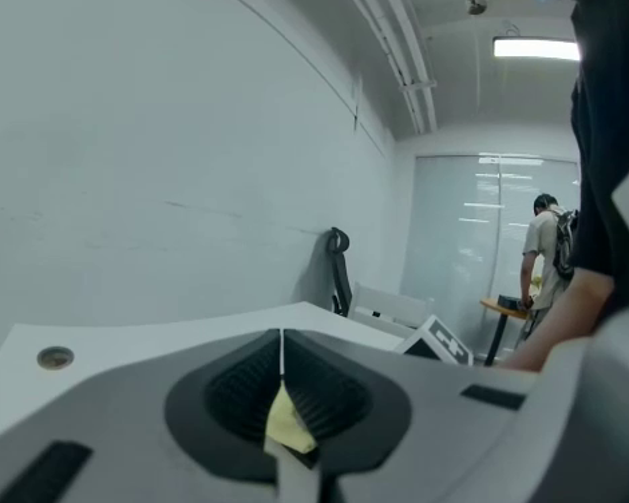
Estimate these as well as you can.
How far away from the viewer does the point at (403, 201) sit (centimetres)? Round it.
It's roughly 252 cm from the lens.
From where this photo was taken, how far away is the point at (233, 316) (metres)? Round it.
Its depth is about 0.55 m.
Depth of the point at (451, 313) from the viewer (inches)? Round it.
88 in, roughly.
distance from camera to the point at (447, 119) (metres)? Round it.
2.19 m, roughly.
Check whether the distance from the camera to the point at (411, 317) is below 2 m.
Yes
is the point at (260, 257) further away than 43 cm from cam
Yes
